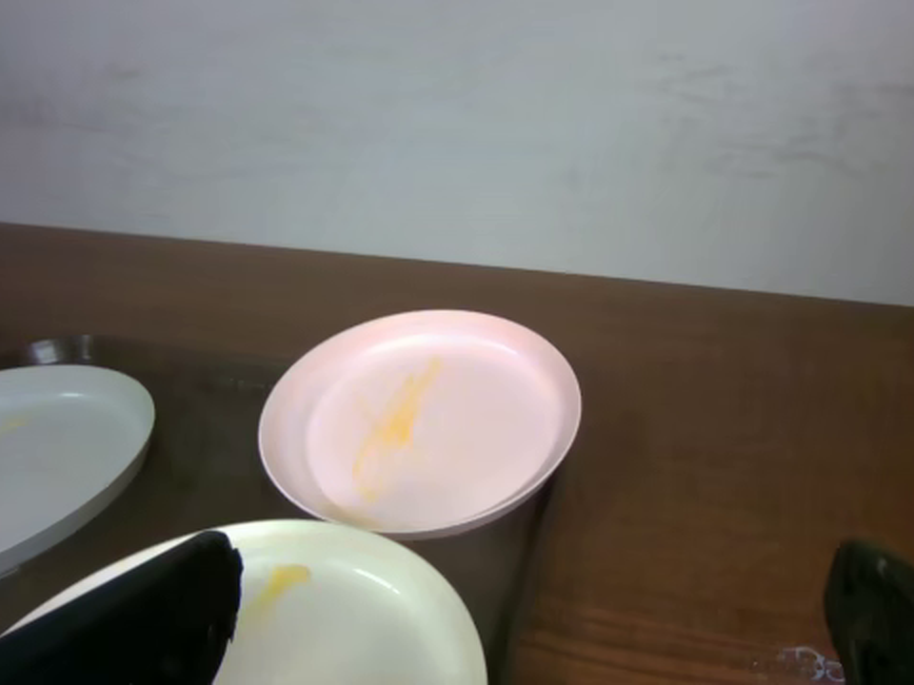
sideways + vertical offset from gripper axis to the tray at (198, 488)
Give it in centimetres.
The gripper should go 18.6 centimetres left and 14.7 centimetres down.
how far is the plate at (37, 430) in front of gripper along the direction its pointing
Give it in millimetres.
249 millimetres in the pointing direction.
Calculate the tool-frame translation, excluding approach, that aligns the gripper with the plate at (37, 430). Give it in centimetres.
Shift 30.9 centimetres left and 13.9 centimetres down.
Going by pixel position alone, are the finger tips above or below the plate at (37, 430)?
In the image, the finger tips are below the plate at (37, 430).
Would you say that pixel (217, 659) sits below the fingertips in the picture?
Yes.
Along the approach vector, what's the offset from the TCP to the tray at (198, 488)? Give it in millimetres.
The tray at (198, 488): 205 millimetres.
